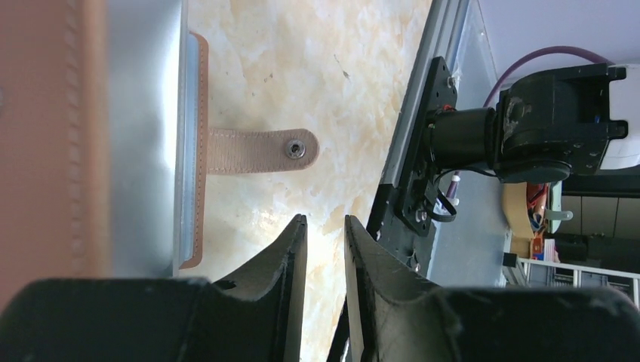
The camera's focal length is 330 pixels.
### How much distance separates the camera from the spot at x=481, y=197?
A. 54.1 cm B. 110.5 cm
A

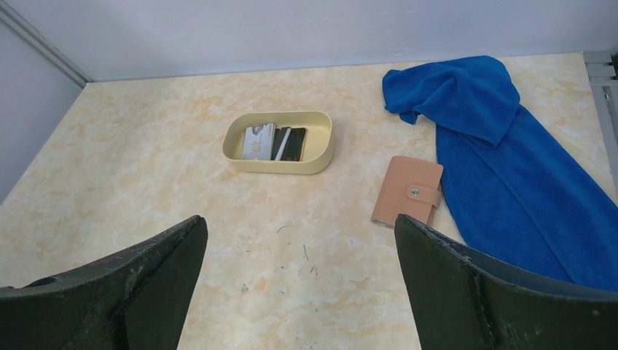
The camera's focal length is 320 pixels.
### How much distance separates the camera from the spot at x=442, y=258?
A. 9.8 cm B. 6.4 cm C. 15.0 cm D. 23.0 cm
A

